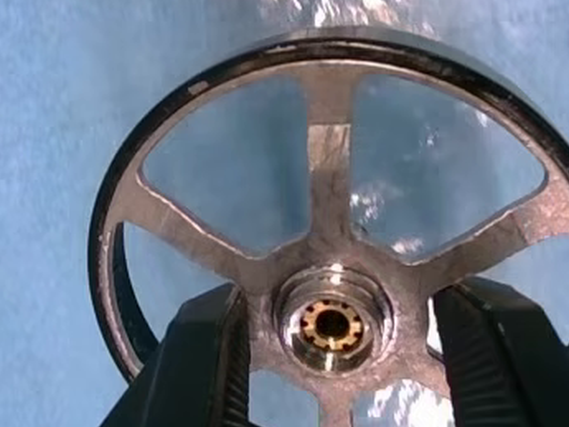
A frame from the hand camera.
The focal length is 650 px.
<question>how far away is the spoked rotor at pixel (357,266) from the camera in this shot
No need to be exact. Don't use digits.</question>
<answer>Ten centimetres</answer>
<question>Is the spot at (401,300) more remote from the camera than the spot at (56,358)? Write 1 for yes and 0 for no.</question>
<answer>0</answer>
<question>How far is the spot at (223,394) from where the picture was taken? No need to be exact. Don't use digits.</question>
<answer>Seven centimetres</answer>
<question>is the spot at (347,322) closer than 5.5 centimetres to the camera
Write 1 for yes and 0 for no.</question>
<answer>0</answer>
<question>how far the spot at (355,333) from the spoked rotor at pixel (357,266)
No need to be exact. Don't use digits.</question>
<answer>One centimetre</answer>
